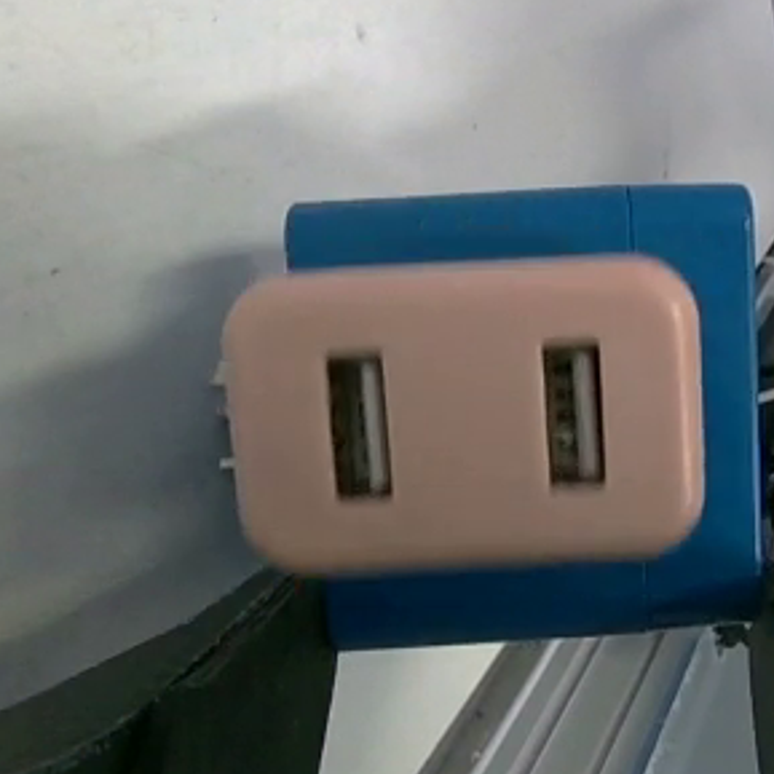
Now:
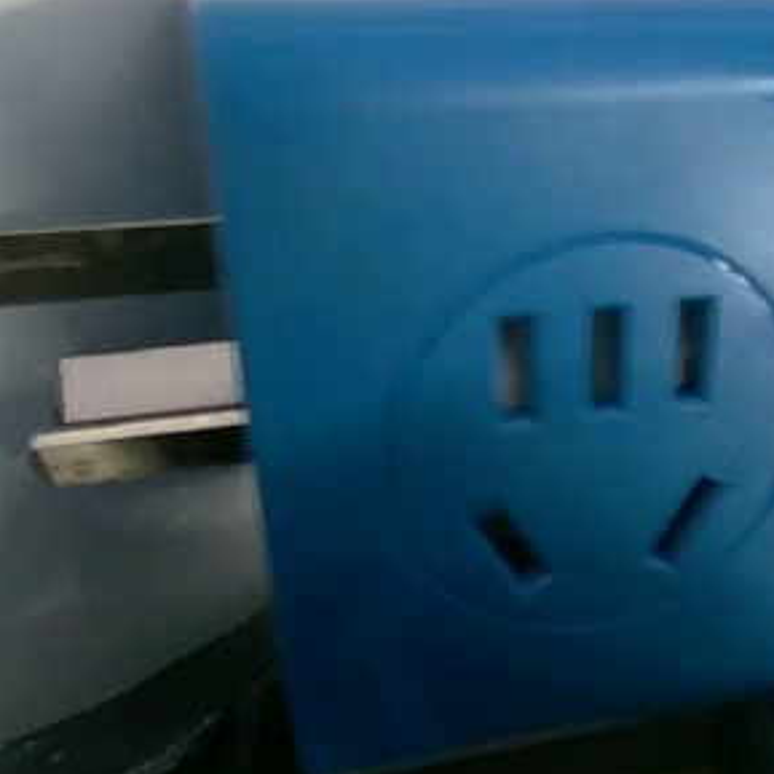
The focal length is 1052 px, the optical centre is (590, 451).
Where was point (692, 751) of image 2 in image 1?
moved
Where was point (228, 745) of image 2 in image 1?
on the gripper
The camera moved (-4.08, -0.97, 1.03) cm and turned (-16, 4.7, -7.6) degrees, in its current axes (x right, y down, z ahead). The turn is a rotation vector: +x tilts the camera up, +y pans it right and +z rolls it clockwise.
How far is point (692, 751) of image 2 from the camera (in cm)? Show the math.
In image 1: it moved, so can't triangulate
Depth ≈ 10.2 cm
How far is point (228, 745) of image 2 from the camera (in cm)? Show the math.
In image 1: it moves with the camera, so can't triangulate
Depth ≈ 8.3 cm
